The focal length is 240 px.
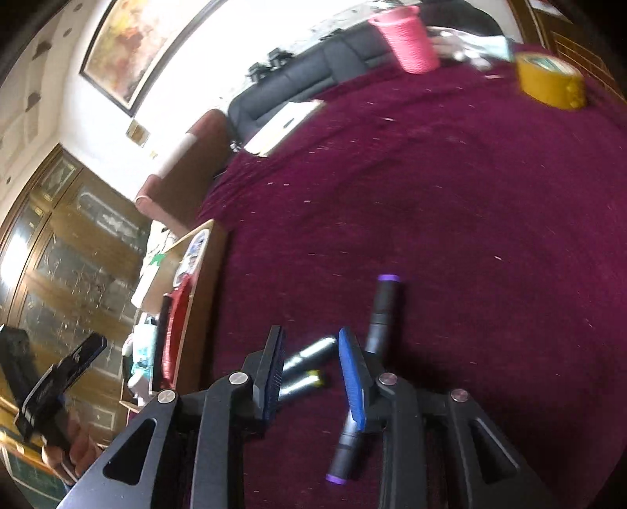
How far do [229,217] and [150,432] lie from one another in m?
0.405

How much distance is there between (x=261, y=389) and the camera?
0.074m

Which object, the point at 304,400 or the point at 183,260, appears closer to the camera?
the point at 304,400

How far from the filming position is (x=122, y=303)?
2.372 meters

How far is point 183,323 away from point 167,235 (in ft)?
7.678

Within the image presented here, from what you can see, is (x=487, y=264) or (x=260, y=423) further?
(x=487, y=264)

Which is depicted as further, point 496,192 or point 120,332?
point 120,332

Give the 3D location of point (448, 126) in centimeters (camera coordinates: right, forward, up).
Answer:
(16.2, 21.0, 16.7)

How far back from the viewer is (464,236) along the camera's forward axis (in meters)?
0.152

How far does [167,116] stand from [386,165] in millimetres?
2316

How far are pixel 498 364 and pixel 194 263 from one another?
357 millimetres

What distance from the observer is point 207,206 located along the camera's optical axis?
51.7 centimetres

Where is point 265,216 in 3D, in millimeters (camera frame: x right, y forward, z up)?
(-62, 334, 76)

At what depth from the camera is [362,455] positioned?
0.119 metres

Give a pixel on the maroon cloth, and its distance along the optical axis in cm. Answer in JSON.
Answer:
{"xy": [470, 195], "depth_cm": 16.2}

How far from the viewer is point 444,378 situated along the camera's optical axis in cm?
11.8

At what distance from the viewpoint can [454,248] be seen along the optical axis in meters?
0.154

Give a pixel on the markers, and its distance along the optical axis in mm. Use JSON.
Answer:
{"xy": [382, 313], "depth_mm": 153}

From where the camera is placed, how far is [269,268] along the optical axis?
27.0 cm
